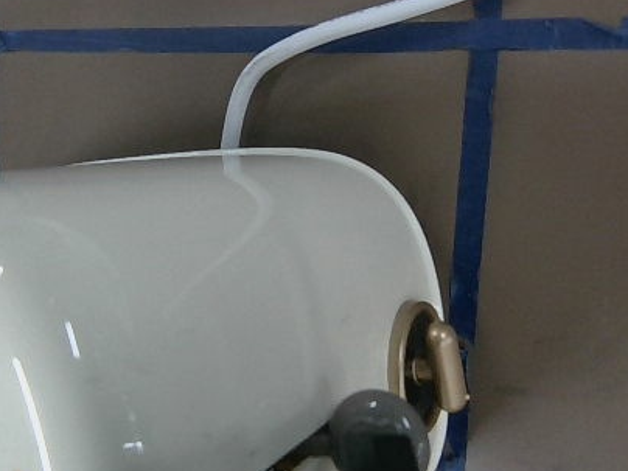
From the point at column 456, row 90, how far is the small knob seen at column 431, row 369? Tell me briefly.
It comes to 95 mm.
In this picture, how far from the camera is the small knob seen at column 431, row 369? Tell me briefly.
Its depth is about 209 mm.
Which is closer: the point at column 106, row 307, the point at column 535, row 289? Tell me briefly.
the point at column 106, row 307
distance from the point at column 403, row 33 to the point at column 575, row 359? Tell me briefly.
Straight line: 124 mm.
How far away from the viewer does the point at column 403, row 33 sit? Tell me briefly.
Roughly 247 mm.
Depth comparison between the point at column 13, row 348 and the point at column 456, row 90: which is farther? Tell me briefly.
The point at column 456, row 90, I'd say.
